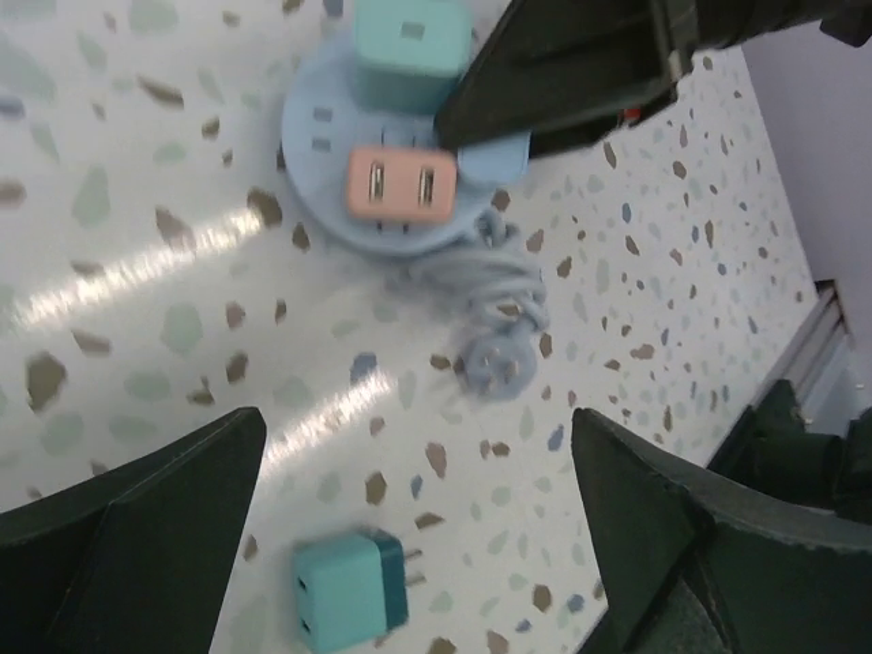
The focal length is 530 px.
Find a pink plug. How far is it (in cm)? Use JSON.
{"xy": [399, 185], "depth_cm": 18.9}
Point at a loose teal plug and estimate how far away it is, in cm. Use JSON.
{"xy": [348, 589], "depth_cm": 22.4}
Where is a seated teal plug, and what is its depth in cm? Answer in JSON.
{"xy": [409, 38], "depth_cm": 18.4}
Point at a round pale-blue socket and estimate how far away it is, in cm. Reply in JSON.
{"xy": [314, 136], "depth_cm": 22.2}
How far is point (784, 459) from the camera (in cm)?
44.5
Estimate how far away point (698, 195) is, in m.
0.478
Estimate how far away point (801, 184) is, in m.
0.603
